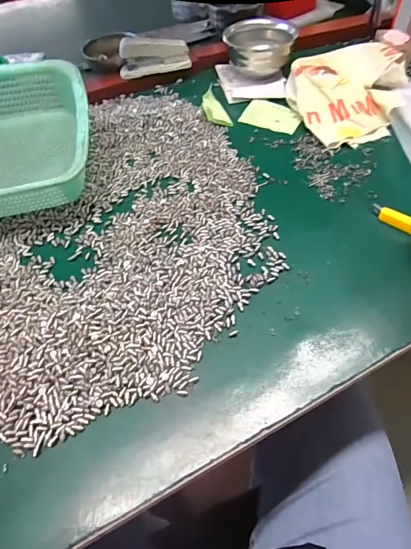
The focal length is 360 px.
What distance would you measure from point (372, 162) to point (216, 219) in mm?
238

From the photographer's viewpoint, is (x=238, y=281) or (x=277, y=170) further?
(x=277, y=170)

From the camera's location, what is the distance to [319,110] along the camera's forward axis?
554 mm

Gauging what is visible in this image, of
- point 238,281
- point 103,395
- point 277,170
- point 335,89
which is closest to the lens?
point 103,395

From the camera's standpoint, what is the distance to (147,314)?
0.376 metres

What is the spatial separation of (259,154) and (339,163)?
0.113 metres

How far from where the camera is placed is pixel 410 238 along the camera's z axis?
0.410 m

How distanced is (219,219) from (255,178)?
0.296ft

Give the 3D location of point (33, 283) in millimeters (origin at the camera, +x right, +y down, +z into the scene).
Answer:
(-198, 10, 415)

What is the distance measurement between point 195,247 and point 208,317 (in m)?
0.097

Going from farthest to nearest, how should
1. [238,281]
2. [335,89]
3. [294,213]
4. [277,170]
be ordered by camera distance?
[335,89]
[277,170]
[294,213]
[238,281]

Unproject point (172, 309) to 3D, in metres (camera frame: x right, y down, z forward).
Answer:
(-0.034, 0.037, 0.381)

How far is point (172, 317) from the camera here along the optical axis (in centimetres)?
37.6

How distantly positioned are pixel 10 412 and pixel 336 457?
0.375 m

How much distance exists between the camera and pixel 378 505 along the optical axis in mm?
412

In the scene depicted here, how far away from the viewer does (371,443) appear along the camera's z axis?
1.490 feet

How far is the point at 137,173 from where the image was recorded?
0.523 metres

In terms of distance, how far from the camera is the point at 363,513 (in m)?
0.409

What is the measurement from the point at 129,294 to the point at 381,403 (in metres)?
0.738

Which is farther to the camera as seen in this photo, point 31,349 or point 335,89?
point 335,89

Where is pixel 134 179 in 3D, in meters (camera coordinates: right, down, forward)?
(-0.101, -0.136, 0.517)

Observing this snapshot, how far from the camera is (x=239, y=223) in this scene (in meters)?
0.450

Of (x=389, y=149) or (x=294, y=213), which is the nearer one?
(x=294, y=213)
